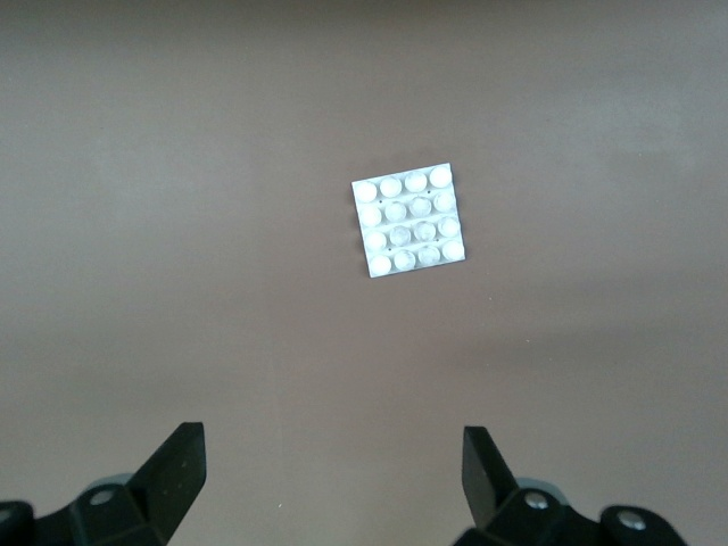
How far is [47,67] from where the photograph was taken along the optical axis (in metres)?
0.554

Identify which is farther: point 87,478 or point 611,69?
point 87,478

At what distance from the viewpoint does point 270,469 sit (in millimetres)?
632

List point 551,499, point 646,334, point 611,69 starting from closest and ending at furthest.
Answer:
point 551,499 → point 611,69 → point 646,334

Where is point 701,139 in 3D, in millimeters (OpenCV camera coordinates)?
(429, -174, 560)

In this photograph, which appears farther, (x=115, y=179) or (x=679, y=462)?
(x=679, y=462)

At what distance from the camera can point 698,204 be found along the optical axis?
0.571 metres

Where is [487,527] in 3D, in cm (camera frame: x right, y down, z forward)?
(2.4, 5.1, 8.8)

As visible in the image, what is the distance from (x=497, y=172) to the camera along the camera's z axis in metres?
0.569

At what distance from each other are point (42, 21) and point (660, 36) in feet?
2.528

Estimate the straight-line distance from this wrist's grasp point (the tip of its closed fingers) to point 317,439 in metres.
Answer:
0.496

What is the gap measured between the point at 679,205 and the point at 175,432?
650mm

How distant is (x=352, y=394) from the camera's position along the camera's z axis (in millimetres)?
614

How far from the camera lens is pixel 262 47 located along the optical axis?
21.60 inches

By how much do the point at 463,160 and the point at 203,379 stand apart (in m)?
0.461

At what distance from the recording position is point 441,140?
0.564m

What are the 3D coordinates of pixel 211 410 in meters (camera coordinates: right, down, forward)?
(-0.220, 0.191, 0.619)

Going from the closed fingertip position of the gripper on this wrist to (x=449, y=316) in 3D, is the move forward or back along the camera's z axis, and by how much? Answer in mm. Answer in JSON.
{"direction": "forward", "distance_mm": 433}

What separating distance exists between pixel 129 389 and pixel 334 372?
0.292 meters

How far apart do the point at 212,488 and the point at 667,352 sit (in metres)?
0.673

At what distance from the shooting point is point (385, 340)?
602 millimetres

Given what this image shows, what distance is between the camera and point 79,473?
2.082ft

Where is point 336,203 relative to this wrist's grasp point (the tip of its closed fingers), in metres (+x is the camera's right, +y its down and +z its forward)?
(-0.029, -0.154, 0.412)

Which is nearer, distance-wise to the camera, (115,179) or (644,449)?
(115,179)

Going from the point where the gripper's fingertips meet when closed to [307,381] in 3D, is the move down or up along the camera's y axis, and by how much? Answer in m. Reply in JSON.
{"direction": "down", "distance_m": 0.089}

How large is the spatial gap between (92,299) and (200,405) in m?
0.207

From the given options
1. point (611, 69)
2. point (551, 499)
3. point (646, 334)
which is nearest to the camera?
point (551, 499)
